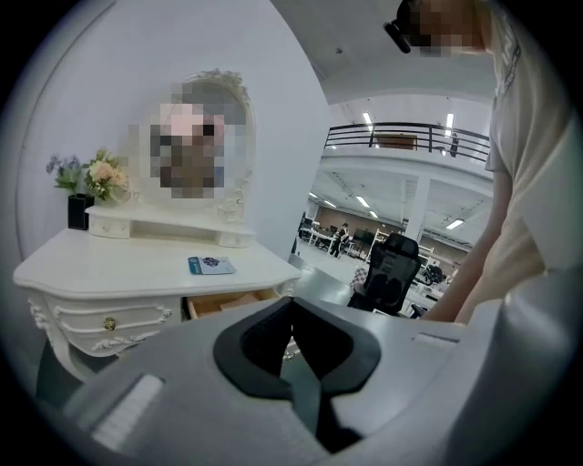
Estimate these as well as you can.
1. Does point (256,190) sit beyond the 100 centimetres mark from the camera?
no
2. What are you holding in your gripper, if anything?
Nothing
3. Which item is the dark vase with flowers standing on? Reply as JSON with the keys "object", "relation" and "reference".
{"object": "dark vase with flowers", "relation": "on", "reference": "white dressing table"}
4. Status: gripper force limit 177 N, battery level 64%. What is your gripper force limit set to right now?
My gripper force limit is set to 177 N.
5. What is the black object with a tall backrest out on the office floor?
An office chair
